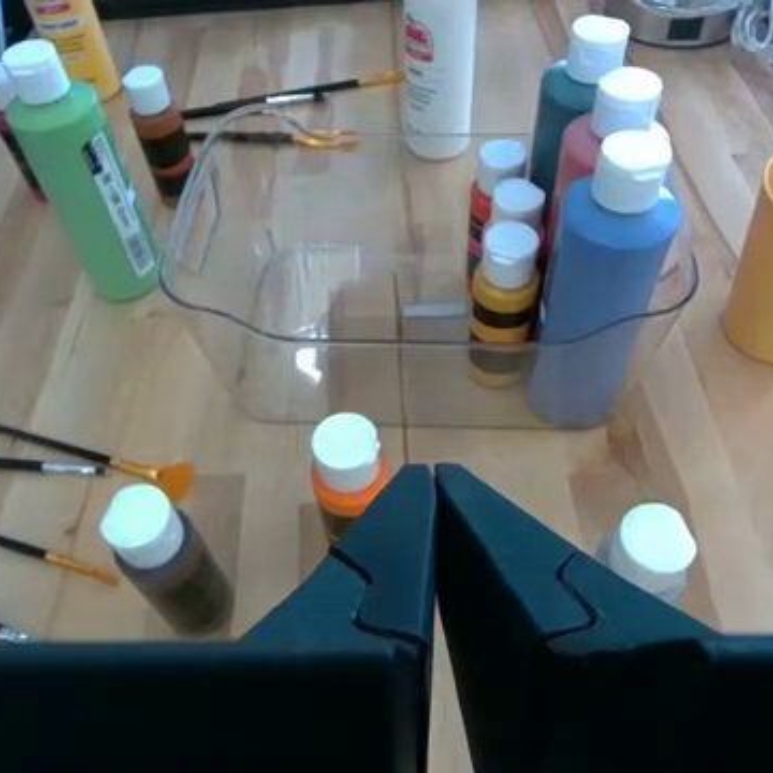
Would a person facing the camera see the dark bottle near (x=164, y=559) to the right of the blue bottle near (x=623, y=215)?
Yes
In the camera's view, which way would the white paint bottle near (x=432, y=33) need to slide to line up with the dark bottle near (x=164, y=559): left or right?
Left
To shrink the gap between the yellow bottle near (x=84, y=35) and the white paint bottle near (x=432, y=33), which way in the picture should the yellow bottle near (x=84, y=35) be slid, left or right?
Right
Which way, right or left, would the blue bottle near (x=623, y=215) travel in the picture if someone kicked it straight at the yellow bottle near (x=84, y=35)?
Left
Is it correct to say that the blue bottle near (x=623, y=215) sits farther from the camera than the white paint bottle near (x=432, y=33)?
No
